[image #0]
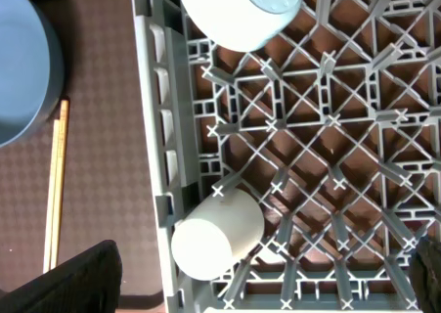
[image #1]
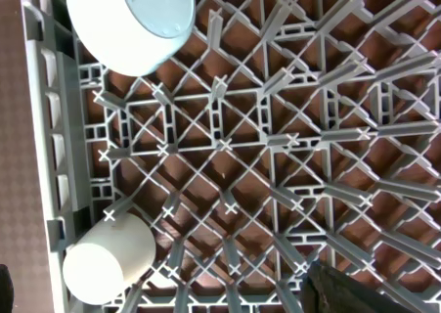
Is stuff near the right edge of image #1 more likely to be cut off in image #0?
yes
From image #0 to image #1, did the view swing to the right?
yes
